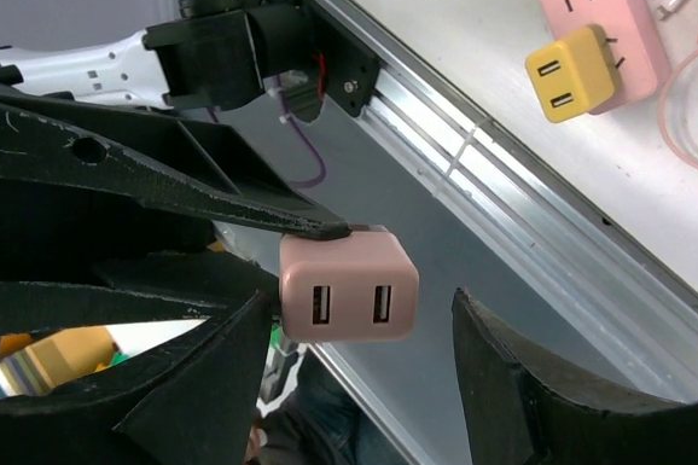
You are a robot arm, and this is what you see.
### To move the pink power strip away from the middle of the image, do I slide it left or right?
right

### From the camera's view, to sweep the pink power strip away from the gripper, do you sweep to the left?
no

